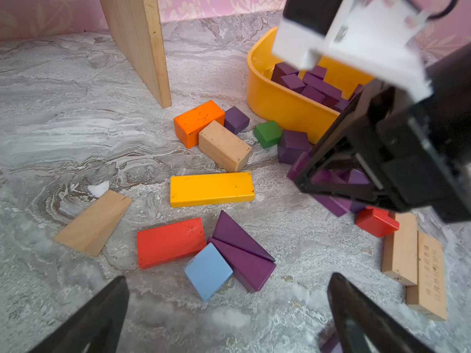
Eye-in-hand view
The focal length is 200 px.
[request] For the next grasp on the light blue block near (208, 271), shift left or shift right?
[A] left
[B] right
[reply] A
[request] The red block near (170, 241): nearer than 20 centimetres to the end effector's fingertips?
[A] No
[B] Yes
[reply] B
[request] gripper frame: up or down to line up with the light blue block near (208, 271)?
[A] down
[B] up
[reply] A
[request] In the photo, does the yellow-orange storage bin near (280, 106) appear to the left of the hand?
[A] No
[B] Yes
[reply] A
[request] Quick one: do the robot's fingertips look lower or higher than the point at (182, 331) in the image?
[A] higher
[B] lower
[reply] A
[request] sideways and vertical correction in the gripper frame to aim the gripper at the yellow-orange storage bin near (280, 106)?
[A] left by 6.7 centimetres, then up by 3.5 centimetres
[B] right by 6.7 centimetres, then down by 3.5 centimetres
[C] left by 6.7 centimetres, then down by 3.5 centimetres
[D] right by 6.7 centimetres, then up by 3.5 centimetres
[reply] D
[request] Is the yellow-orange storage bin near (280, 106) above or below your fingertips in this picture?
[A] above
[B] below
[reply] A
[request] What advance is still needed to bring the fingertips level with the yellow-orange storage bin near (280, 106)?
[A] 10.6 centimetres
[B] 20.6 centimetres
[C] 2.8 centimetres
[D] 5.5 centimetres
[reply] B
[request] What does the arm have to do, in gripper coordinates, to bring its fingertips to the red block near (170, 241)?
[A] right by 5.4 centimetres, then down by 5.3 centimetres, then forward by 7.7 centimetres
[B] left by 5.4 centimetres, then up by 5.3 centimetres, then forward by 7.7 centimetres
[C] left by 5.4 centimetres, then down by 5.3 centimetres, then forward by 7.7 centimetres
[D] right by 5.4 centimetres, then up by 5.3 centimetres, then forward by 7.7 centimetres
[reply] C
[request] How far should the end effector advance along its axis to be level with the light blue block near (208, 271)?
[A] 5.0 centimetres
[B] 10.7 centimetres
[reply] A
